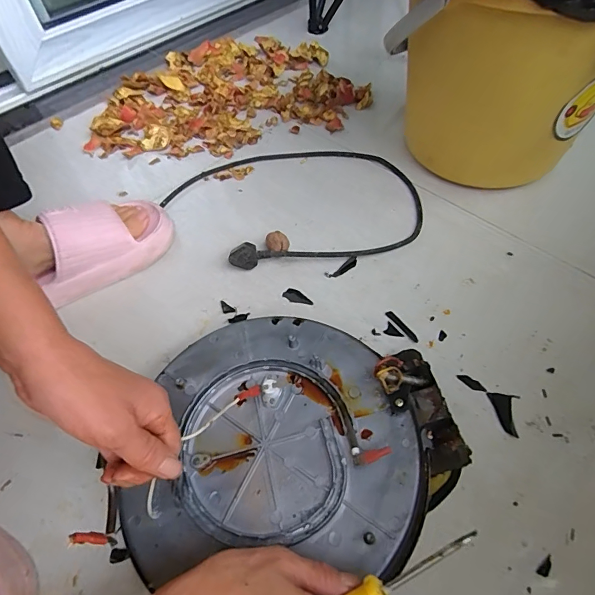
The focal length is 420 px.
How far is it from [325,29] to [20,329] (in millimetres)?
988

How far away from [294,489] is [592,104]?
53.4 centimetres

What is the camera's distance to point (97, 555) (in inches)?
14.52

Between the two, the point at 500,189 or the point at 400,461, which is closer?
the point at 400,461

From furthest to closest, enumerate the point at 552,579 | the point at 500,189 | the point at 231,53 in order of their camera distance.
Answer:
1. the point at 231,53
2. the point at 500,189
3. the point at 552,579

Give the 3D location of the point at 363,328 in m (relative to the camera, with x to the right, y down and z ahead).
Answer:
(0.077, 0.036, 0.484)

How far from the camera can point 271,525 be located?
336 mm

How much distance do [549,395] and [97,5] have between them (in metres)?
1.067

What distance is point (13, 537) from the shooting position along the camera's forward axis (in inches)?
15.03

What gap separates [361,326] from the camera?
1.597ft

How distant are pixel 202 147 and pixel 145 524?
58.0 cm

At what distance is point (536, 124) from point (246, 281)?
1.326 ft

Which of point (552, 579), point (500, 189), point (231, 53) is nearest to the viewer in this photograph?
point (552, 579)

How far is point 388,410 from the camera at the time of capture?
1.238 feet

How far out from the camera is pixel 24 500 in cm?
39.8

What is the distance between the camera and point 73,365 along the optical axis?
24.7 centimetres

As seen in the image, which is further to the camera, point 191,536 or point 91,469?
point 91,469

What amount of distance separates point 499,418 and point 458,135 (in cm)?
37.5

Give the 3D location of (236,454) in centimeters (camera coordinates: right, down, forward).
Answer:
(-5.4, 13.8, 37.1)

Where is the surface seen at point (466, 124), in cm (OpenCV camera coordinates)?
(22.3, -22.7, 55.3)

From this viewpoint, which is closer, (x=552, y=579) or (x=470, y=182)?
(x=552, y=579)

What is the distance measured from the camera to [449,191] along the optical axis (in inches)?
24.18

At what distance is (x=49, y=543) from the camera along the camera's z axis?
374 mm
